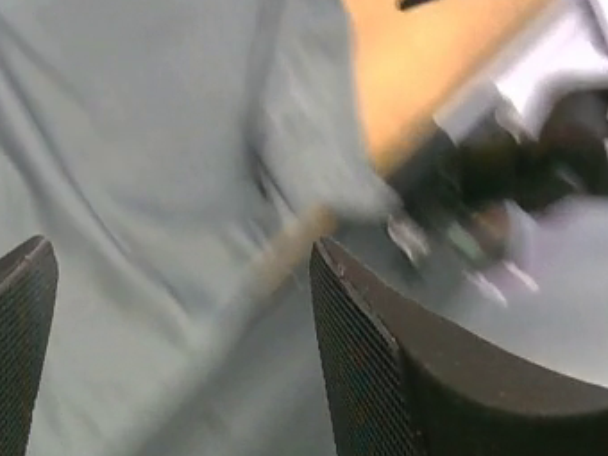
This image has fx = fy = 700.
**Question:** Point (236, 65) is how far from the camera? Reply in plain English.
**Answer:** Seen from the camera, point (236, 65) lies at a depth of 18.3 inches.

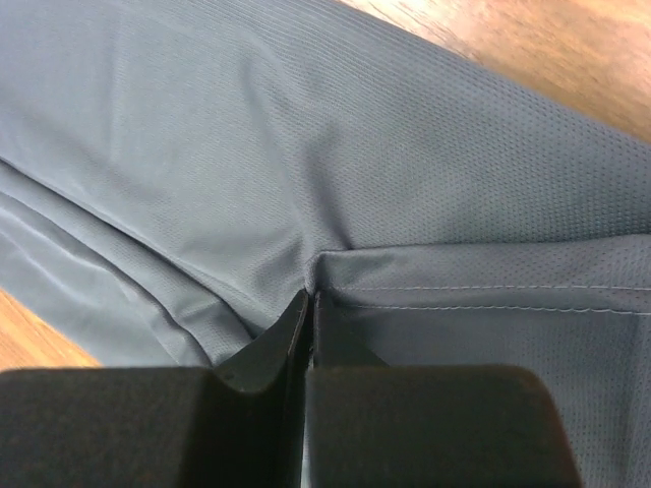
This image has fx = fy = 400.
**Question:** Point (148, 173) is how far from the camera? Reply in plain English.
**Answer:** Seen from the camera, point (148, 173) lies at a depth of 6.5 inches.

